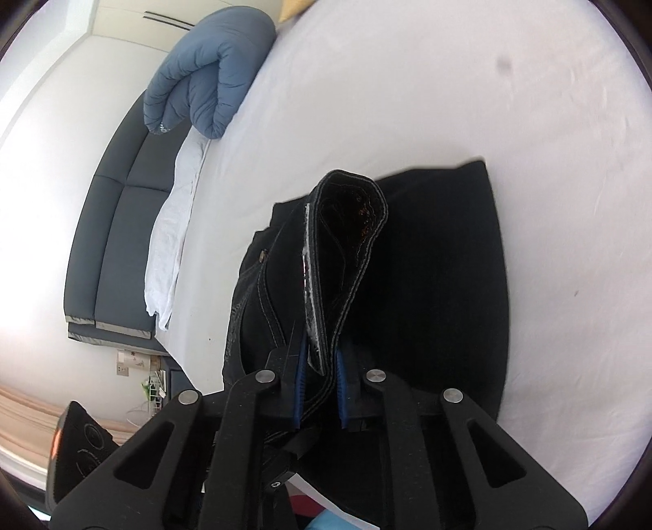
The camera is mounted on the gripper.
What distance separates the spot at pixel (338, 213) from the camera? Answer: ~13.3 cm
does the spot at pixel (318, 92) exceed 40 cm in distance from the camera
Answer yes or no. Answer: No
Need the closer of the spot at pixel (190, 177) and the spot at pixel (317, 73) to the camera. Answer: The spot at pixel (317, 73)
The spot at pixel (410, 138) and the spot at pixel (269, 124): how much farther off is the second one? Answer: ~24.5 cm
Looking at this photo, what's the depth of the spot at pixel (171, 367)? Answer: ~117.2 cm
